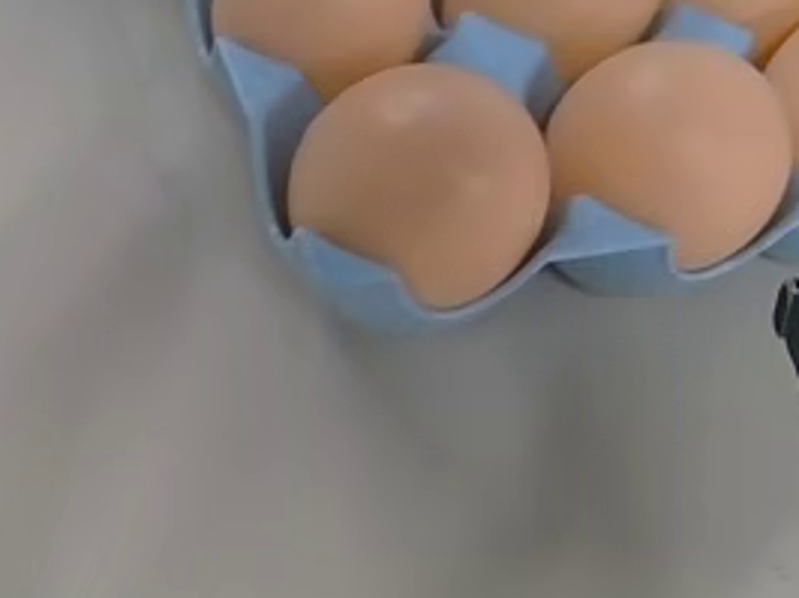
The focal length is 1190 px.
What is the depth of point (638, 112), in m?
0.198
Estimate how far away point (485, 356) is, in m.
0.209
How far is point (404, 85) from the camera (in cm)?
18.8
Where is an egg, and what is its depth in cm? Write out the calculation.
Location: (422, 175)
Endpoints: (321, 112), (535, 241)
Size in the image = sqrt((535 - 321)**2 + (241 - 112)**2) = 250 px
Real size ~ 4.0 cm
Distance = focal length * real size / size in the image = 1190 * 4.0 / 250 = 19.0 cm
